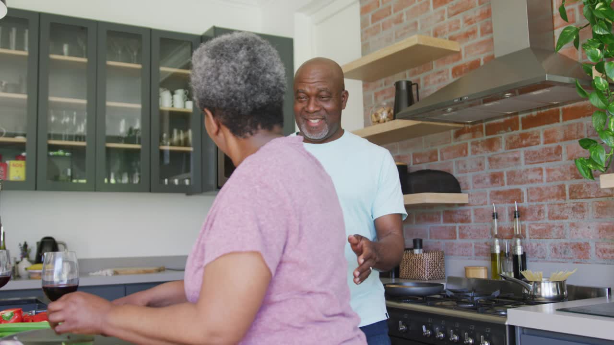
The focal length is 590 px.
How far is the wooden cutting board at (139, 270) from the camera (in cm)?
375.0
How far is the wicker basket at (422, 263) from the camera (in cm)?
282.8
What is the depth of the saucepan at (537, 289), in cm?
211.3
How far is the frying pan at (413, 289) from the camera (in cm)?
244.9
